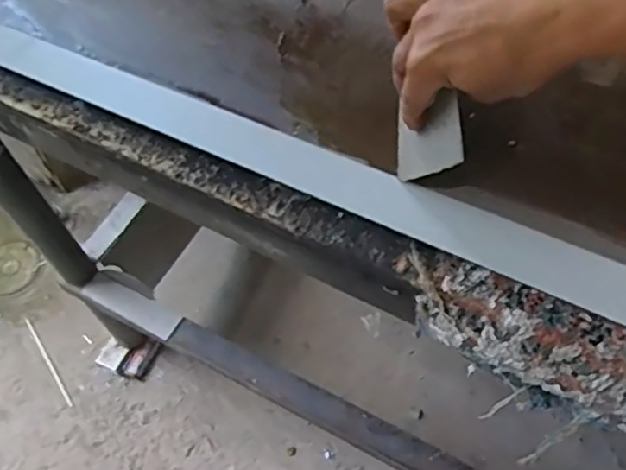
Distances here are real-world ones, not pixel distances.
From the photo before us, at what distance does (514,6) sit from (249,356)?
0.82m

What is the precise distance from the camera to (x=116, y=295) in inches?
45.26

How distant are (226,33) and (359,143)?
0.16m

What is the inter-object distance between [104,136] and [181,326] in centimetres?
63.1

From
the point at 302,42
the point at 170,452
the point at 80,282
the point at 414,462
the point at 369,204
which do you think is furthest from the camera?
the point at 170,452

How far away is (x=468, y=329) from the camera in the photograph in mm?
422

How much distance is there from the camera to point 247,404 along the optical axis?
1364 mm

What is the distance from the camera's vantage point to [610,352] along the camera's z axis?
39.2cm

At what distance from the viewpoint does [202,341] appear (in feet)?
3.58

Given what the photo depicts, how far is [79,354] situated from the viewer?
149.7 cm

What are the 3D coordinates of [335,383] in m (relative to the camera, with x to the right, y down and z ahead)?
(0.052, 0.339, 1.390)

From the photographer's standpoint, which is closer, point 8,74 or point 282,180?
point 282,180

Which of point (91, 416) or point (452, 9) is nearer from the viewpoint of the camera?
point (452, 9)

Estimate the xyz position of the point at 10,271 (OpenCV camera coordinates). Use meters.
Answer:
(-0.800, 0.098, 1.657)

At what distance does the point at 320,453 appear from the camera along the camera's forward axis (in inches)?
50.84

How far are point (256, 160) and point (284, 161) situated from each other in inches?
0.92

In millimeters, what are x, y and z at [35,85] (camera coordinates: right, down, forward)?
(-253, -137, 576)

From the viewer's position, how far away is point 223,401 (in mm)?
1377

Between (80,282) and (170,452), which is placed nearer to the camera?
(80,282)

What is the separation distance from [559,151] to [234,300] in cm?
116.5

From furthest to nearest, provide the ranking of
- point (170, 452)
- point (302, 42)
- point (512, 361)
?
point (170, 452), point (302, 42), point (512, 361)

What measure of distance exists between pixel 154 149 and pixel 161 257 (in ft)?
2.49

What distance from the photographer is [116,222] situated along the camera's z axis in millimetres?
1234
